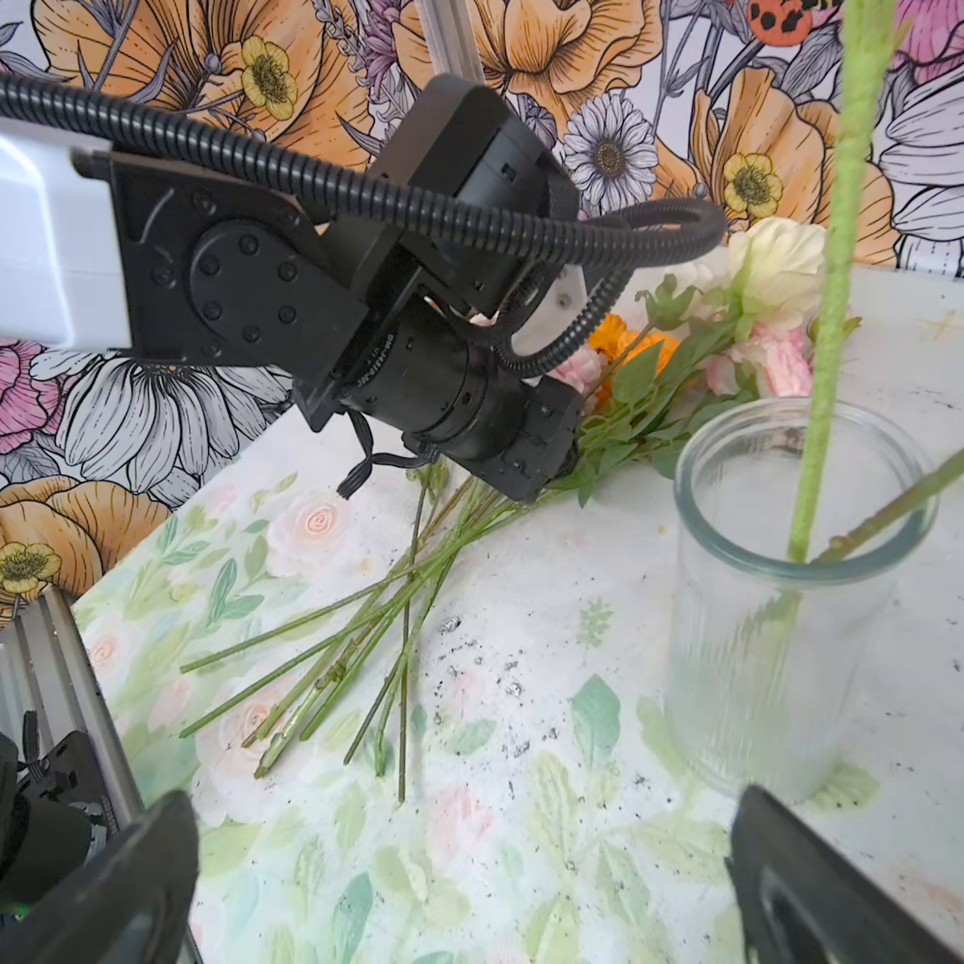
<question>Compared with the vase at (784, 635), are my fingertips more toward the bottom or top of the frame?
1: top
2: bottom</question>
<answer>2: bottom</answer>
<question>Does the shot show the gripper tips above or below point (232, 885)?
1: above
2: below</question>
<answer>1: above</answer>
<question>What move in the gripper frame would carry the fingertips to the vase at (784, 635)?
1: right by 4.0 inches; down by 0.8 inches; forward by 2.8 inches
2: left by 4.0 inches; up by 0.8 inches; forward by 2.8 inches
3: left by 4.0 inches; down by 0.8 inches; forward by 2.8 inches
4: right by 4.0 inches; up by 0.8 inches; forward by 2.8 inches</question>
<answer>1: right by 4.0 inches; down by 0.8 inches; forward by 2.8 inches</answer>
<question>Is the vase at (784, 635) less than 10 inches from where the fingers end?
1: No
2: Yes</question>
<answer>2: Yes</answer>
